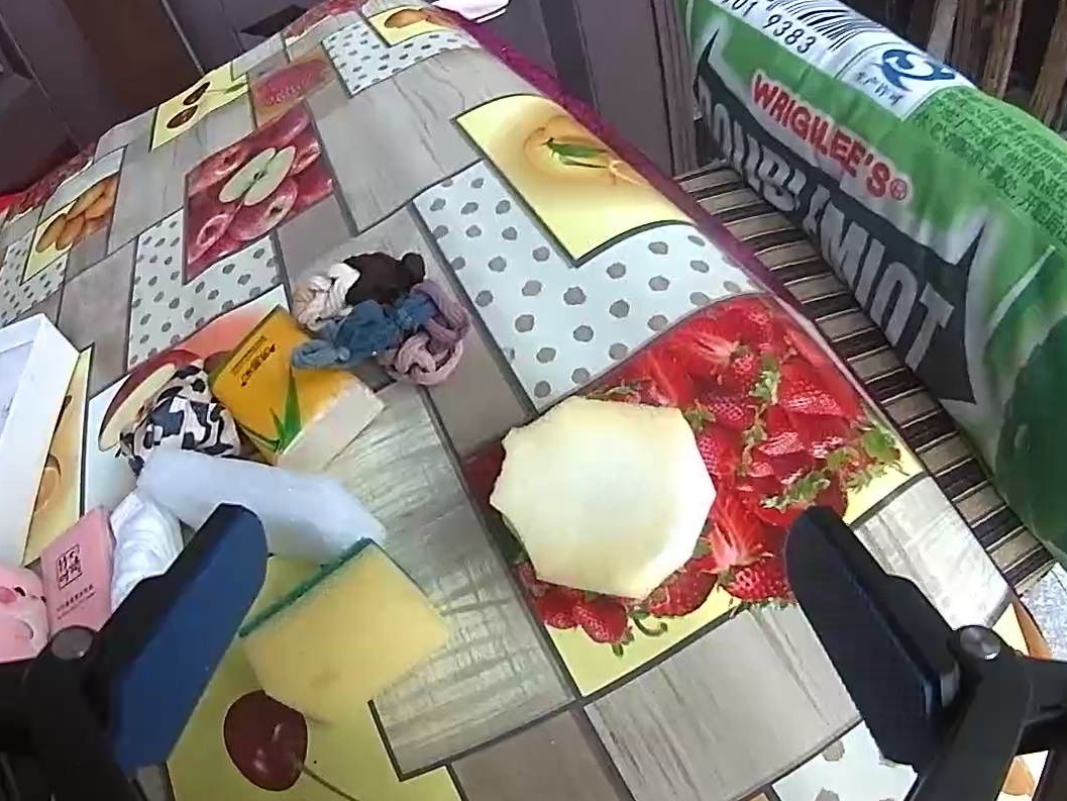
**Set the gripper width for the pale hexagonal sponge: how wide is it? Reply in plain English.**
Width-wise, the pale hexagonal sponge comes in at 6.9 cm.

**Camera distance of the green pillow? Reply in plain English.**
The range from the camera to the green pillow is 25.4 cm.

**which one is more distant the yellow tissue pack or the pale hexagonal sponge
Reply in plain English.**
In terms of distance to the camera, between the yellow tissue pack and the pale hexagonal sponge the larger belongs to the yellow tissue pack.

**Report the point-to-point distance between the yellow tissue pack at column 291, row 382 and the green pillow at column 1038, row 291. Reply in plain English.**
The real-world distance between the yellow tissue pack and the green pillow is approximately 38.2 cm.

